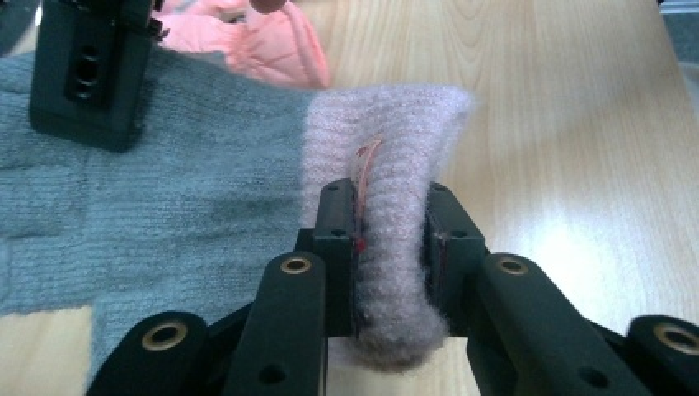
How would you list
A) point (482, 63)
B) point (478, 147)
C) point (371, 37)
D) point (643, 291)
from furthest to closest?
point (371, 37) → point (482, 63) → point (478, 147) → point (643, 291)

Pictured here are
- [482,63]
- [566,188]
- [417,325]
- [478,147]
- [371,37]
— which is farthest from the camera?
[371,37]

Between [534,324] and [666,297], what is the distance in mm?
170

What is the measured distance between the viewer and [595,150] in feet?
0.686

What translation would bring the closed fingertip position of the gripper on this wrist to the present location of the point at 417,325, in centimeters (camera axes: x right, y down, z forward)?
(0.6, 2.1, -3.3)

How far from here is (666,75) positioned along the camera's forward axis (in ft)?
0.727

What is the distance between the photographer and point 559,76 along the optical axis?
23.6 cm

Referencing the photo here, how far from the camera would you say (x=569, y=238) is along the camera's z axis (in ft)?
0.625

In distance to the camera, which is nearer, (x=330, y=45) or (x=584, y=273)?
(x=584, y=273)

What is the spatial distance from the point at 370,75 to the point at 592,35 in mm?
156

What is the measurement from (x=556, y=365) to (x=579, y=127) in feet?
0.701

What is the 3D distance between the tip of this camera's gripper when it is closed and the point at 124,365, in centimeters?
7.8

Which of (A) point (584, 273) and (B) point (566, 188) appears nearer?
(A) point (584, 273)

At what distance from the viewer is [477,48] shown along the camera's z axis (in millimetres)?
261

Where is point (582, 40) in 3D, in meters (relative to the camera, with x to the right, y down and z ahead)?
(0.161, -0.109, 0.246)

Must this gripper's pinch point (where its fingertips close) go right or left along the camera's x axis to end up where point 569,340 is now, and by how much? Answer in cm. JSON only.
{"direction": "right", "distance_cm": 2.3}

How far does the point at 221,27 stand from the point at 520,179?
0.236m

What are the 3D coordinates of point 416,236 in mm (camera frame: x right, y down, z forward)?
(16, 9, 88)

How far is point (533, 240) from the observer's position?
0.636 ft

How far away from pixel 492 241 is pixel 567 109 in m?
0.103

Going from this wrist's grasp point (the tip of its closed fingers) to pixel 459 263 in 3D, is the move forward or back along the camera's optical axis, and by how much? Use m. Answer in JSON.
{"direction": "back", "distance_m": 0.037}

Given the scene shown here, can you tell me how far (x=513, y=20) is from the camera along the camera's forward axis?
266 mm

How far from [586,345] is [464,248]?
0.028 meters

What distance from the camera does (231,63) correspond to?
249 millimetres

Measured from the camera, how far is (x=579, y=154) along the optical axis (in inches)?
8.27

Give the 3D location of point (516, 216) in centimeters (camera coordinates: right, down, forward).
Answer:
(9.4, 1.0, 20.1)

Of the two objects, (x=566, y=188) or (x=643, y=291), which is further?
(x=566, y=188)
